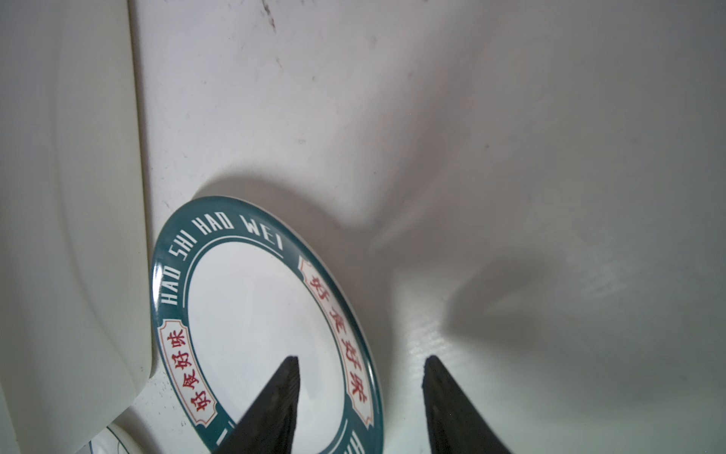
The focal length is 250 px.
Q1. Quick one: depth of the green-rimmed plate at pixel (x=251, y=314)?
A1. ~15.3 cm.

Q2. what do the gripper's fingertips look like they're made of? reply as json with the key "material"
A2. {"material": "black plastic or rubber"}

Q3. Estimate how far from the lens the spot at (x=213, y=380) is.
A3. ~18.6 cm.

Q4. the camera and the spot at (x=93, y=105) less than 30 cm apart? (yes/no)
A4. Yes.

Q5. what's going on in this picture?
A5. a gripper's two dark fingers are over a pale surface, by a white plate with a dark green rim and red chinese characters, with a plain white object along the left edge.

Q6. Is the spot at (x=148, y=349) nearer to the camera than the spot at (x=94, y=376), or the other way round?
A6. The spot at (x=94, y=376).

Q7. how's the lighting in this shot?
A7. a bit dim, with soft shadows

